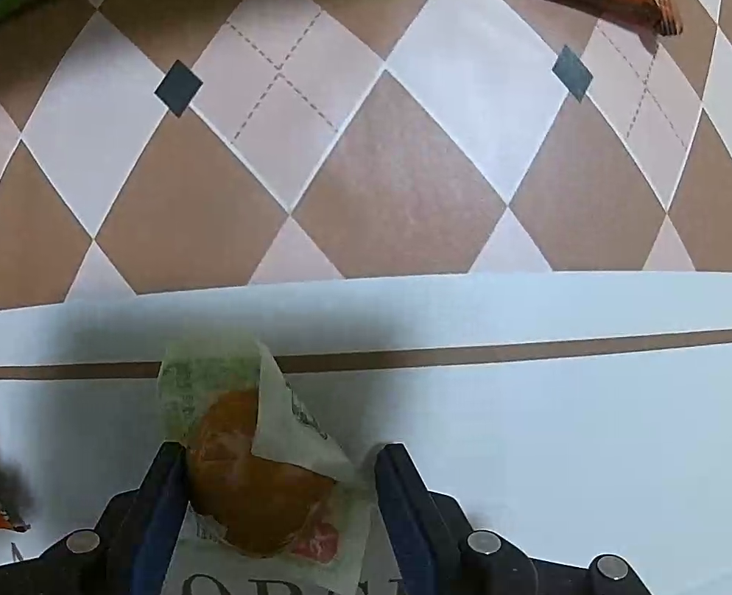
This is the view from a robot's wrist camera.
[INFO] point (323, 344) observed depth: 127 millimeters.
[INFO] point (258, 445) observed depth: 106 millimeters.
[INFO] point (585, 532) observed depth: 131 millimeters.
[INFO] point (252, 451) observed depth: 106 millimeters.
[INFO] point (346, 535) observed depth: 123 millimeters.
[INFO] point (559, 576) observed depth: 70 millimeters.
